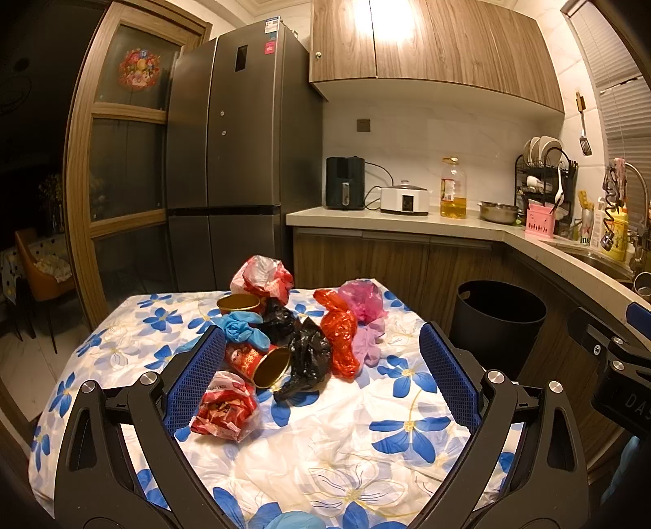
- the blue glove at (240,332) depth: 0.33 m
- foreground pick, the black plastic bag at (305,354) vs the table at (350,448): The table
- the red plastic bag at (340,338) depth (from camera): 0.35 m
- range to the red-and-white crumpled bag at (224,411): 0.22 m
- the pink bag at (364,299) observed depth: 0.50 m
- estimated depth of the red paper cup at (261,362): 0.30 m
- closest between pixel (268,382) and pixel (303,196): Pixel (268,382)
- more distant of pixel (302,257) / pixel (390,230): Pixel (302,257)
